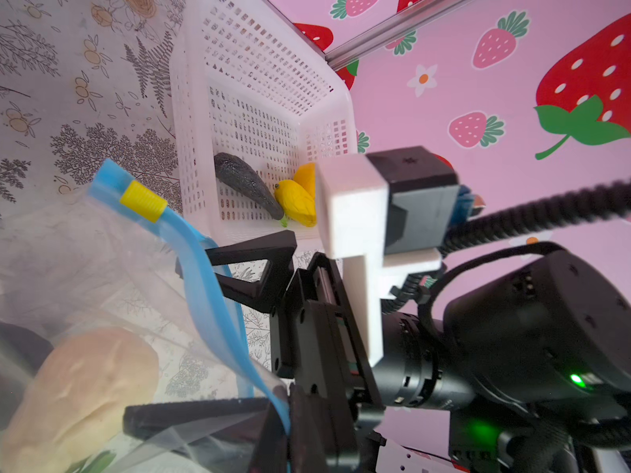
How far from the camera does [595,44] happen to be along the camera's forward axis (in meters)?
0.51

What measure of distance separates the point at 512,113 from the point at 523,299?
0.57 meters

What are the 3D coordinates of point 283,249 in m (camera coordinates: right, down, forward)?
(-0.022, 0.009, 0.174)

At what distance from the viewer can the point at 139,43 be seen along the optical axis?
28.3 centimetres

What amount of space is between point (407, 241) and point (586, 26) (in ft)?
2.19

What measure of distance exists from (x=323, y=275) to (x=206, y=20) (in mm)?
295

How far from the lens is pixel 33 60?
0.672 feet

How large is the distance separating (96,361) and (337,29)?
0.74 metres

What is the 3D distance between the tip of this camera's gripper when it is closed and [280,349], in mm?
79

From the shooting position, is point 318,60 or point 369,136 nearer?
point 318,60

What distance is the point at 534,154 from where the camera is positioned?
0.55 meters

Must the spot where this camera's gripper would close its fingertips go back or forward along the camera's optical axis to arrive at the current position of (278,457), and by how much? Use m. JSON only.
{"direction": "back", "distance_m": 0.030}

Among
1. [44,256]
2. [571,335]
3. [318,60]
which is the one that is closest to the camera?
[571,335]

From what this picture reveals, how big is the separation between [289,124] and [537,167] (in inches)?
18.69

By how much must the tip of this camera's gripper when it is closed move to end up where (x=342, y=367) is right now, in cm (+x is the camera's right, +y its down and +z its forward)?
(2.2, -0.1, 2.4)

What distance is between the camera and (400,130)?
0.67m

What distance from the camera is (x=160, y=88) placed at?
0.984ft

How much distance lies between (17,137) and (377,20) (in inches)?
27.54

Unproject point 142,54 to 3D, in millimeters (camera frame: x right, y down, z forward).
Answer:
(-194, -191, 285)

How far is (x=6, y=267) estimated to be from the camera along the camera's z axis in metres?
0.18

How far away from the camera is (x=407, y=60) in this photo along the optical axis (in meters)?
0.65

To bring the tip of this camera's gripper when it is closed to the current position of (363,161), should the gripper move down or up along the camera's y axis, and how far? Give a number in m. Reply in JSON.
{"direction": "up", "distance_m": 0.080}

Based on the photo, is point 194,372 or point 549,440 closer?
point 549,440

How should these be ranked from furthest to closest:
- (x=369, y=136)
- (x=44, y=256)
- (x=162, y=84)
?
(x=369, y=136) → (x=162, y=84) → (x=44, y=256)

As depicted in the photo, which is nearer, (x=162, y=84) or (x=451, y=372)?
(x=451, y=372)

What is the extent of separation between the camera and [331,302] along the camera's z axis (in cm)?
15.2

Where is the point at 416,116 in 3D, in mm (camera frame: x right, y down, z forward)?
(228, -259, 652)
